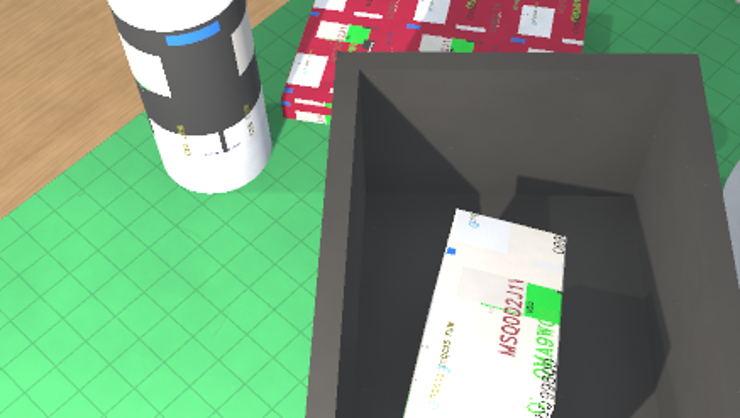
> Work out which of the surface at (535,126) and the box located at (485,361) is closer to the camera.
The box located at (485,361)
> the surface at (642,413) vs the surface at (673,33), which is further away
The surface at (673,33)
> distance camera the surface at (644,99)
~561 millimeters
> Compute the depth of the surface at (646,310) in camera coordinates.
~590 millimeters
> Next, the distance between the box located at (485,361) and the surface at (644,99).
~203 millimeters
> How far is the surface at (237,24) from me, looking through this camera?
~557 millimeters
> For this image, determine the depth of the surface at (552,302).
~488 millimeters
